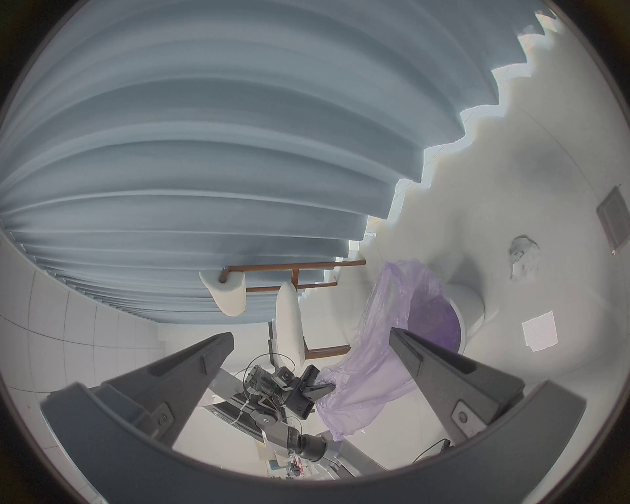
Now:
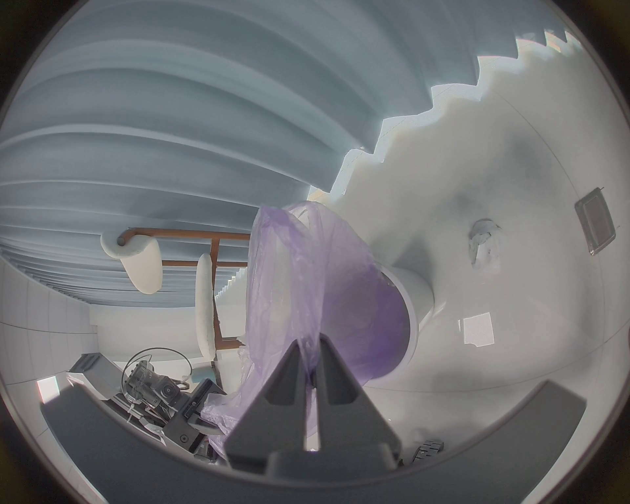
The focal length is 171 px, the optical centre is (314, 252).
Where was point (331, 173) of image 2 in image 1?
[386, 203]
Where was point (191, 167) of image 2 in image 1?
[270, 214]
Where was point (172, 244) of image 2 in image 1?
[252, 273]
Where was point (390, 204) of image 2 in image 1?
[442, 227]
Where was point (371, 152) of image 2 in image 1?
[419, 181]
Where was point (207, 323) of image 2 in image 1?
[298, 338]
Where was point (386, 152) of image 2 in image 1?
[431, 178]
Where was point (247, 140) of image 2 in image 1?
[317, 191]
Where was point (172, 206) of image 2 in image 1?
[254, 244]
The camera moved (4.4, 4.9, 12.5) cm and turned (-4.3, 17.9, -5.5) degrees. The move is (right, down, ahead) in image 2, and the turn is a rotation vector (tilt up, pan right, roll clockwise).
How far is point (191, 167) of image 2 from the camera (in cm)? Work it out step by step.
Match in image 1: (270, 214)
Lens distortion: too large to triangulate
Depth ≈ 42.8 cm
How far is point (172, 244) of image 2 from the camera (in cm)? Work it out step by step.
Match in image 1: (252, 273)
Lens distortion: too large to triangulate
Depth ≈ 70.4 cm
